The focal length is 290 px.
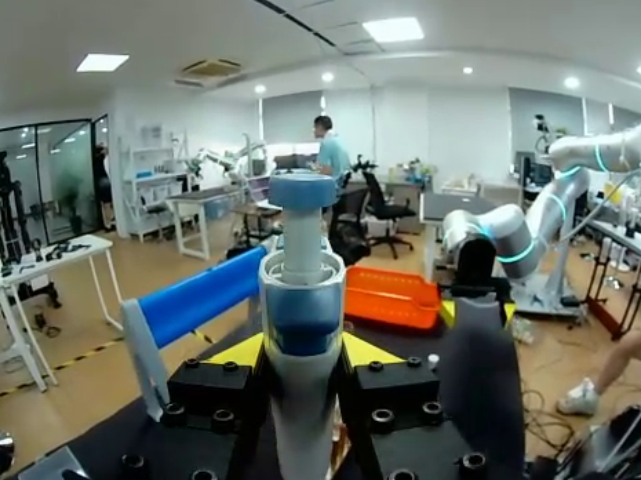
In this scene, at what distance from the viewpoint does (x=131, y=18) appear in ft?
5.525

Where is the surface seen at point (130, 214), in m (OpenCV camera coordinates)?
(-3.168, -0.398, 4.142)

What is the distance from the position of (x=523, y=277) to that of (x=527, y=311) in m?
1.748

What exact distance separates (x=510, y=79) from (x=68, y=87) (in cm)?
706.7

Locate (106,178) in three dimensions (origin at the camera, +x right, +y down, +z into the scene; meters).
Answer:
(-4.163, -1.165, 4.524)

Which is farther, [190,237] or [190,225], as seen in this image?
[190,225]

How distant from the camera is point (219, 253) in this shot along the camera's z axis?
3531 mm

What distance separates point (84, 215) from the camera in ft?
14.629

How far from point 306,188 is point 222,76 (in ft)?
16.680

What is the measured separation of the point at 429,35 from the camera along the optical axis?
2.632 metres

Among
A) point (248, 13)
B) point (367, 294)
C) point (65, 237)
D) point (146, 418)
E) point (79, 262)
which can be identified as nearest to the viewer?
point (146, 418)

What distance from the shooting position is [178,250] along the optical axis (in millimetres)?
3648

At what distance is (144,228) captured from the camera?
4047mm

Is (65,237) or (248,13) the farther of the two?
(65,237)

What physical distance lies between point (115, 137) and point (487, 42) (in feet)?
18.495

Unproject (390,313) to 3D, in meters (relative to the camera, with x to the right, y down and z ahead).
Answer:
(0.183, 0.191, 0.728)

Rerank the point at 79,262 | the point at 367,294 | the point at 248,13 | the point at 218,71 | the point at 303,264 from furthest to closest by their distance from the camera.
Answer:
the point at 218,71 → the point at 79,262 → the point at 248,13 → the point at 367,294 → the point at 303,264

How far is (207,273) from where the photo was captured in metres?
0.403

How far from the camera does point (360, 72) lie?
4220mm

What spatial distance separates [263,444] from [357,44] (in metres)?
4.000

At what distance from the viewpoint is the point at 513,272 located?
56.7 centimetres

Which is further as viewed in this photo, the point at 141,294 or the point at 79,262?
the point at 79,262

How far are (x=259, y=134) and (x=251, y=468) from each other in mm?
6782
